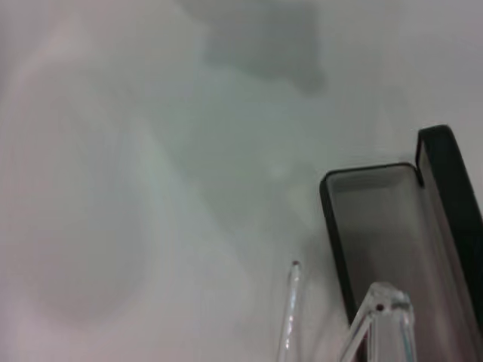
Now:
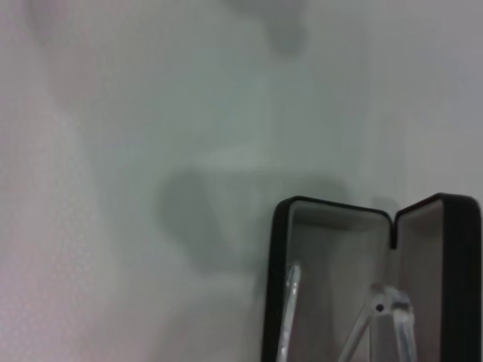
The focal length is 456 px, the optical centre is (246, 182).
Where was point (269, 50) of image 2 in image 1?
[285, 74]
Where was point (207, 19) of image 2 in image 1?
[235, 70]
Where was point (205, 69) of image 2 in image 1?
[243, 102]
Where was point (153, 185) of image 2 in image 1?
[230, 189]
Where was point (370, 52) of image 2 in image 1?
[365, 46]
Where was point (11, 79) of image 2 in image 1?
[127, 149]
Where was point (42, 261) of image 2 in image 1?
[175, 253]
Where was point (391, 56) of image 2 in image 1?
[385, 43]
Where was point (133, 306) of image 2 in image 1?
[240, 270]
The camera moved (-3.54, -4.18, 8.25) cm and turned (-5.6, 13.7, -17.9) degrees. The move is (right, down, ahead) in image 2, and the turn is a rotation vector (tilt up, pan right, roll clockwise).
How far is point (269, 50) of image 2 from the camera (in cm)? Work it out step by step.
Match in image 1: (285, 74)
Lens distortion: small
Corrected for the turn = (285, 74) rotated by (5.6, -13.7, 17.9) degrees = (216, 27)
Shift in x = 216 - 269 = -53 px
Pixels from centre = 216 - 246 = -30 px
Depth = (focal length × move right - pixels from centre × move ahead) / shift = (456 × (-3.54) - (-30) × 8.25) / (-53) = (-1614.24 - (-247.5)) / (-53) = -1366.74 / (-53) = 25.8 cm
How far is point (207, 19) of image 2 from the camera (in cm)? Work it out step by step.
Match in image 1: (235, 70)
Lens distortion: small
Corrected for the turn = (235, 70) rotated by (5.6, -13.7, 17.9) degrees = (168, 3)
Shift in x = 168 - 207 = -39 px
Pixels from centre = 168 - 246 = -78 px
Depth = (focal length × move right - pixels from centre × move ahead) / shift = (456 × (-3.54) - (-78) × 8.25) / (-39) = (-1614.24 - (-643.5)) / (-39) = -970.74 / (-39) = 24.9 cm
